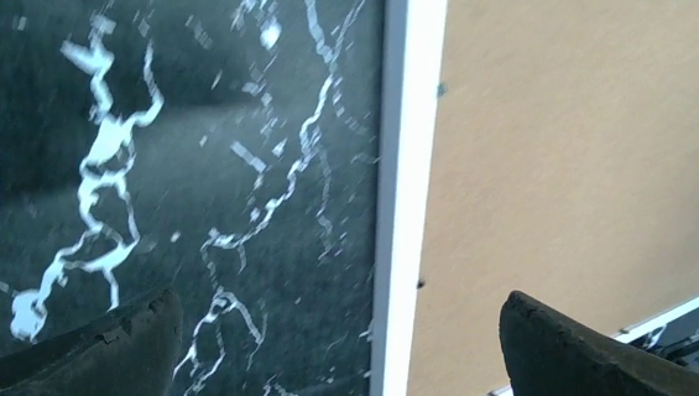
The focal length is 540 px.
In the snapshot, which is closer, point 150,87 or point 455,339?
point 150,87

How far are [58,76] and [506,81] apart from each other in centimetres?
17.0

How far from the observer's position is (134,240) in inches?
7.65

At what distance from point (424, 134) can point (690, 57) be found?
17.2 centimetres

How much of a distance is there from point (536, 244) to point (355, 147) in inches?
5.44

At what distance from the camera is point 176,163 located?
189 millimetres

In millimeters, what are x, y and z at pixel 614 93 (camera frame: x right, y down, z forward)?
(133, -52, 271)

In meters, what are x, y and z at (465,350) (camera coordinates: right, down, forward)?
(0.071, 0.093, 0.321)

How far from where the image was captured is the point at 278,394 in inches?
10.70

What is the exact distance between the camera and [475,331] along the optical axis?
0.32m

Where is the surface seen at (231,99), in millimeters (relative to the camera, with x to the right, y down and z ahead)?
(-41, -34, 188)

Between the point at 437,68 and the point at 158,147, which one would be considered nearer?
the point at 158,147

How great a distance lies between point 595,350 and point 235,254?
0.15m

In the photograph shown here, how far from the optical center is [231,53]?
0.595 ft

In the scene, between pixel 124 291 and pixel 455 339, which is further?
pixel 455 339

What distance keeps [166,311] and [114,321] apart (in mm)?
23

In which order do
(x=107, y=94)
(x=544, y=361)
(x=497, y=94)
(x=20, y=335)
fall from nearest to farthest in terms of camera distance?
(x=544, y=361), (x=107, y=94), (x=20, y=335), (x=497, y=94)

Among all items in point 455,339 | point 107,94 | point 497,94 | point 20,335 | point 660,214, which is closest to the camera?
point 107,94

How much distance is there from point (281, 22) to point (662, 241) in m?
0.32

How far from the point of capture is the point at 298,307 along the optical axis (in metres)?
0.25

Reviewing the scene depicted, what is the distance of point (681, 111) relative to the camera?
30.9cm

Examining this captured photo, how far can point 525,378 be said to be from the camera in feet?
0.41

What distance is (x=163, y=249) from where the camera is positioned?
7.96 inches
